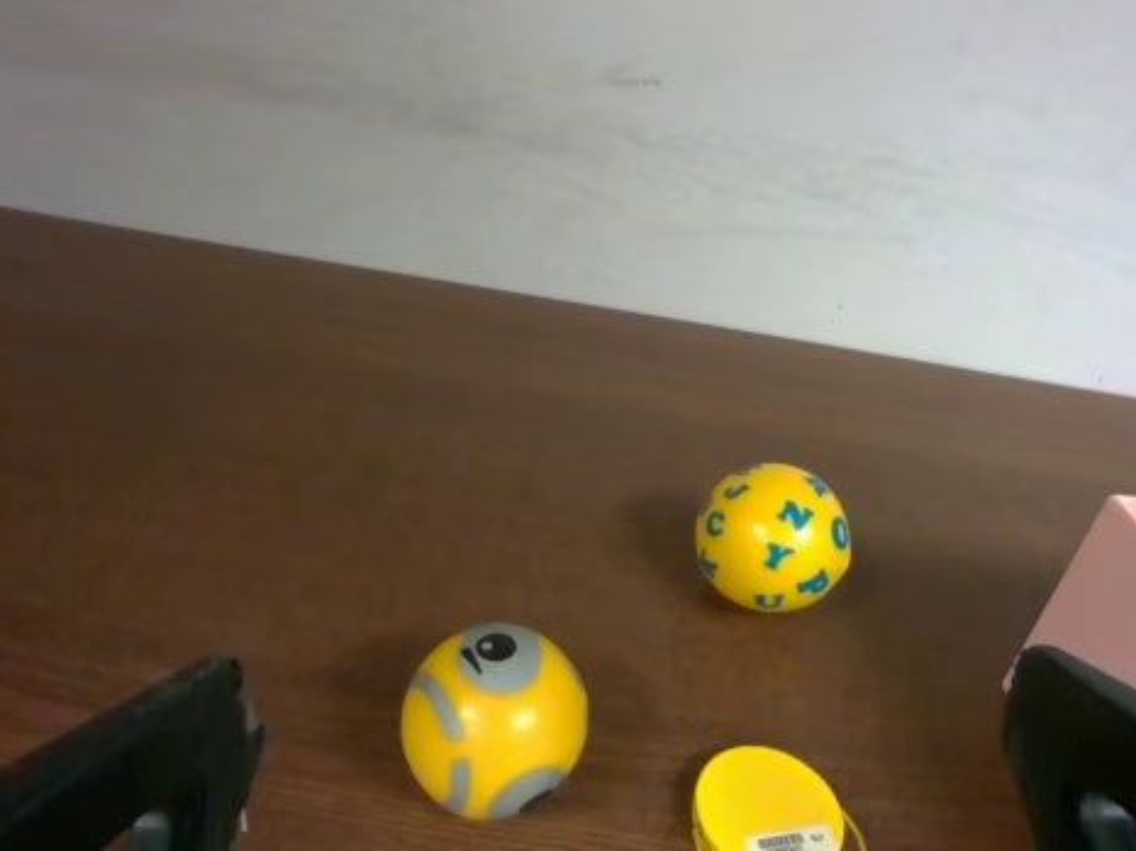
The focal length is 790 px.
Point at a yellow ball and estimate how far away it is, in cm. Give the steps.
Pixel: (773, 542)
Opposite edges: (698, 537), (849, 537)
Size in pixels = 849 - 698 = 151 px
Physical size ≈ 6.3 cm
Depth = focal length * physical size / size in pixels = 790 * 6.3 / 151 = 33.0 cm
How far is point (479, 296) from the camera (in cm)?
60.5
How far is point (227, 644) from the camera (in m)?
0.295
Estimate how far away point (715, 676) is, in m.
0.320
